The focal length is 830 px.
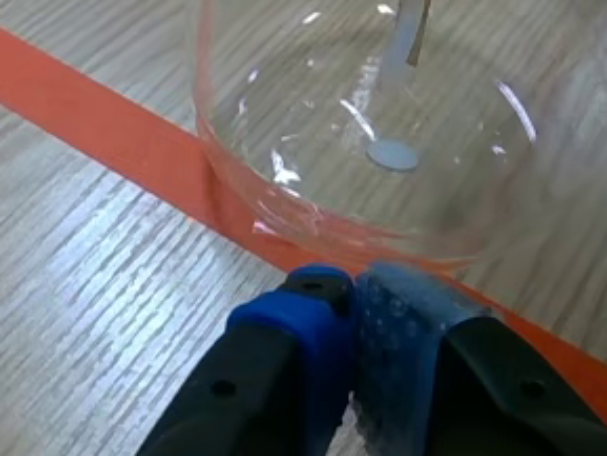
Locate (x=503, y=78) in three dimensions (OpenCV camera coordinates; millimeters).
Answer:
(53, -39, 221)

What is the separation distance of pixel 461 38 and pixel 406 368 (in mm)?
142

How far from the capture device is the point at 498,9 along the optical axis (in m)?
0.237

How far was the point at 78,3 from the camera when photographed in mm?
229

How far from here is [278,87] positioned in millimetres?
213

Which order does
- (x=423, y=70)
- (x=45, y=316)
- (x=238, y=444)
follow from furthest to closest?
(x=423, y=70) → (x=45, y=316) → (x=238, y=444)

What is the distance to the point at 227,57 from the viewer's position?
0.718 feet

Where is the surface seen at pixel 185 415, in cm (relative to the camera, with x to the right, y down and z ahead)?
(-1.2, 2.0, 8.6)

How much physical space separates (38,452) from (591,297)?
0.121 metres

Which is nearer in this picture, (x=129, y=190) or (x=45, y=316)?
(x=45, y=316)

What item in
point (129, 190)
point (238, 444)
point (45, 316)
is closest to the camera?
point (238, 444)

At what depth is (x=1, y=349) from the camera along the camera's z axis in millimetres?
166

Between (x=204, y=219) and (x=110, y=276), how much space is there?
0.99 inches

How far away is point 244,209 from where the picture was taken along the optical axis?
7.49 inches

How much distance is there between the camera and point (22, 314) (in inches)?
6.73

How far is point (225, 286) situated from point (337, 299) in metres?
0.063

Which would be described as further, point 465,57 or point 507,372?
point 465,57

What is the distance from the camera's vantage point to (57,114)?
0.204 metres

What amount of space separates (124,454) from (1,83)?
0.106m

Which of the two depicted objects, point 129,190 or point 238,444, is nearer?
point 238,444

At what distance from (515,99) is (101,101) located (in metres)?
0.106

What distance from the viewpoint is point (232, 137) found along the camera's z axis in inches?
7.95

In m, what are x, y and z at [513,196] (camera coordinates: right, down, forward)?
(0.050, -0.007, 0.198)
